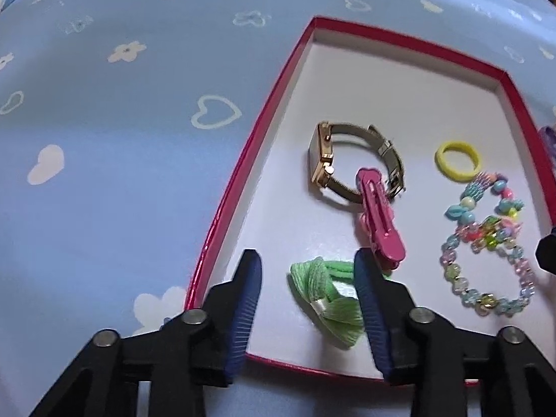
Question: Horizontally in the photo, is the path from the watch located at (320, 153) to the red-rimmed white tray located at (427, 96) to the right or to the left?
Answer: right

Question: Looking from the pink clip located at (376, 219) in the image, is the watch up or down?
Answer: up

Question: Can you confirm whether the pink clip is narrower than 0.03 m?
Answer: yes

